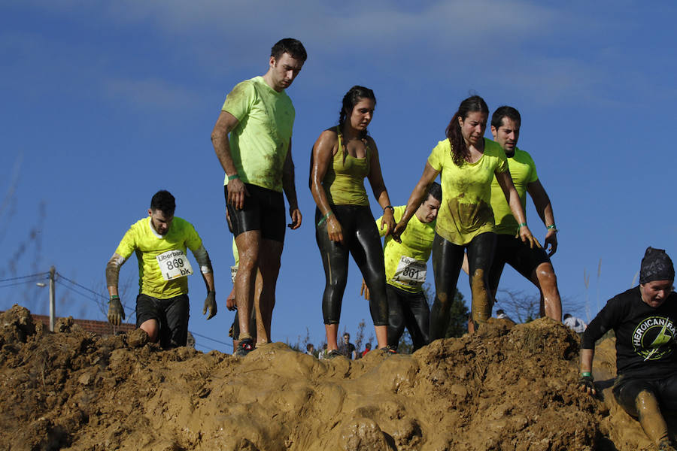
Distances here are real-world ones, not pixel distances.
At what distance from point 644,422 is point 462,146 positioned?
3634 mm

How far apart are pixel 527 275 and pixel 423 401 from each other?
4.29 metres

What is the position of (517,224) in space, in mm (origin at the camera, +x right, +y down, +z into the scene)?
(1675, -11, 15203)

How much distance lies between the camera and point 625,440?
11.7m

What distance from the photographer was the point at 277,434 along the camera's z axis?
34.3ft

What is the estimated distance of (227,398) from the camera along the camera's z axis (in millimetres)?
10992

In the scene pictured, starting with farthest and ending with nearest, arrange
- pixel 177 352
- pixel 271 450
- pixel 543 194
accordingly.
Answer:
pixel 543 194, pixel 177 352, pixel 271 450

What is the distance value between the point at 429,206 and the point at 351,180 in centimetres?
326

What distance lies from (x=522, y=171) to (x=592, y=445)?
5314 mm

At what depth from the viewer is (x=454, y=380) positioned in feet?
36.2

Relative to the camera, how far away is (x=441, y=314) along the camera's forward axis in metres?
14.3

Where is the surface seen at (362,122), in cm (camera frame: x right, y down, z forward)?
(21, -89, 1402)

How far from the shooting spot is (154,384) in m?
11.6

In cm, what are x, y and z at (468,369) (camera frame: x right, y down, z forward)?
(90, 100, 1127)

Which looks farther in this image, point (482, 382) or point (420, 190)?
point (420, 190)

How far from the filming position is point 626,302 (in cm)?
1179

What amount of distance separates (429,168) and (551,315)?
1.75m

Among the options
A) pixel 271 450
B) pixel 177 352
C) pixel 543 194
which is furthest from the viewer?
pixel 543 194

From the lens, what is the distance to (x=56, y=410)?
1130 centimetres

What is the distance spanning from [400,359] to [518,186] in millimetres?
4625

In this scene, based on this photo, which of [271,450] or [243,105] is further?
[243,105]

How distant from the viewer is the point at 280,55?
44.4 feet
